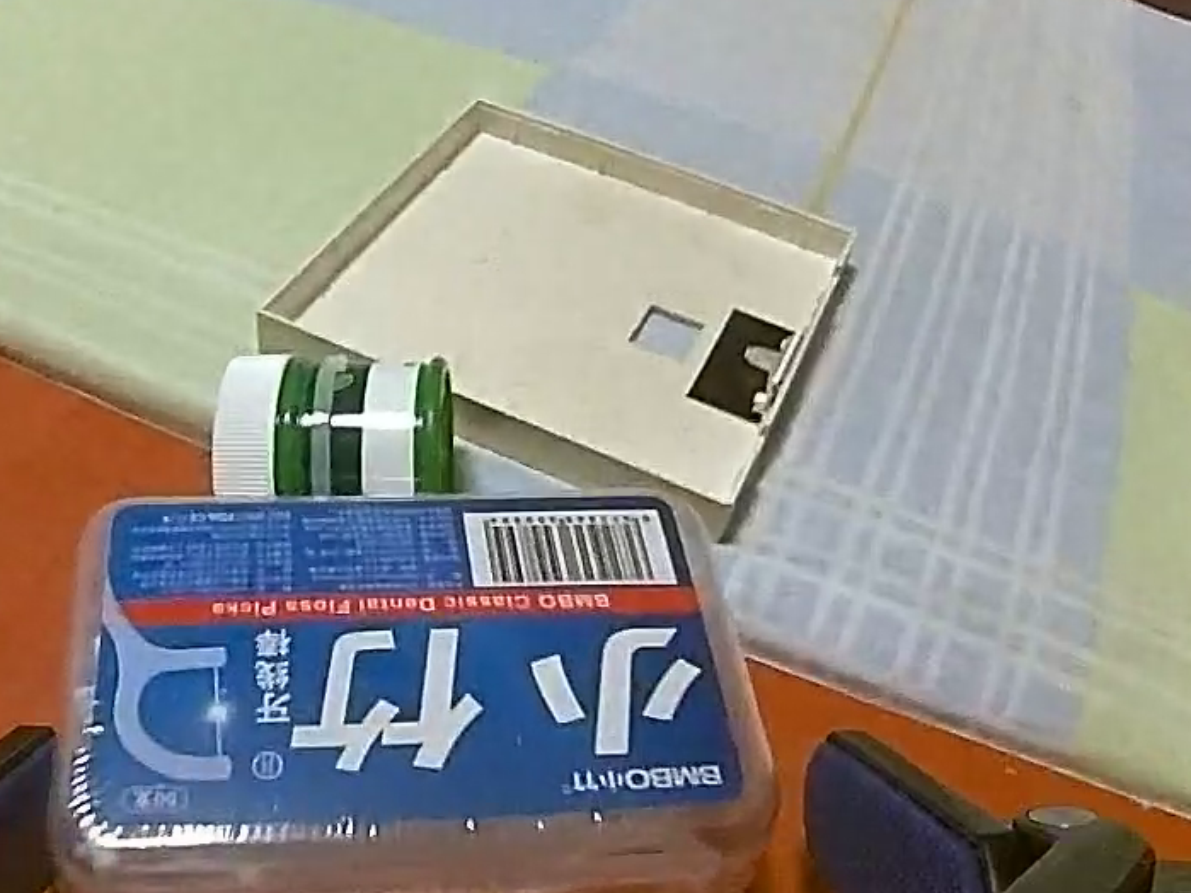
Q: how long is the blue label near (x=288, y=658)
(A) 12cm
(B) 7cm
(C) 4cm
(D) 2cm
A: B
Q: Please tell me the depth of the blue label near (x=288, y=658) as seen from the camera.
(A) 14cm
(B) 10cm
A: A
